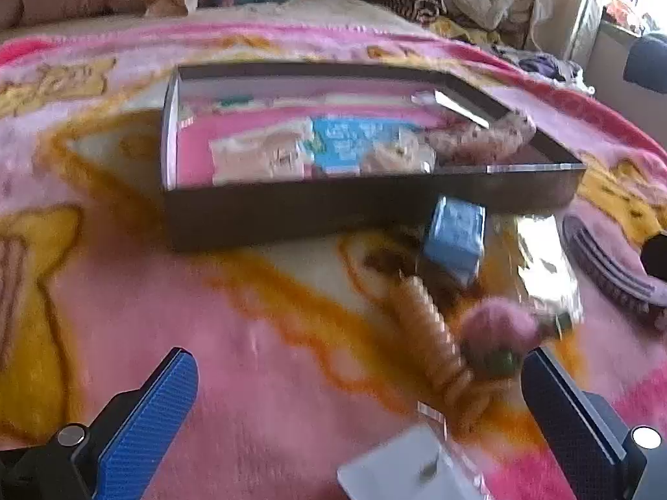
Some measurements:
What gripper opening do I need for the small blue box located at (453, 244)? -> It's about 3.0 cm across.
